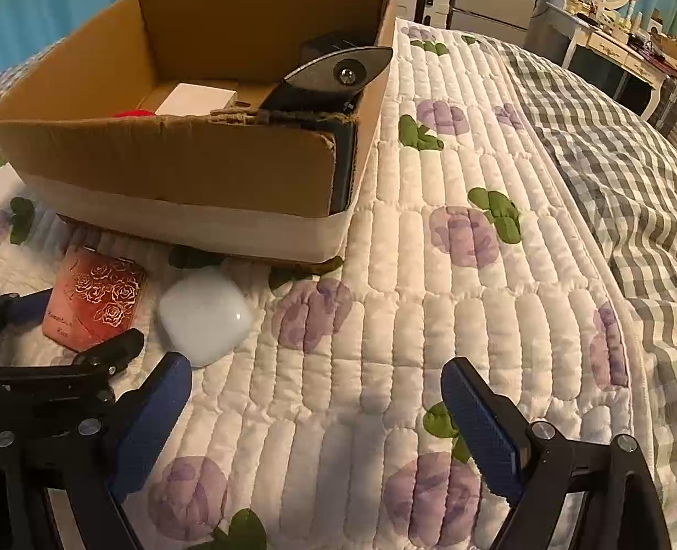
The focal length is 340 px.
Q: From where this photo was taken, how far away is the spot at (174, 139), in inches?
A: 3.9
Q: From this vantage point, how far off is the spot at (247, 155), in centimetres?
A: 10.5
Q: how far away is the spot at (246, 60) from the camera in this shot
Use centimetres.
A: 24.5
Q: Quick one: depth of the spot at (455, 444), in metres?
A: 0.126
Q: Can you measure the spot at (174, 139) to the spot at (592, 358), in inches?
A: 7.5
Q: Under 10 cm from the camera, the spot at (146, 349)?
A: no
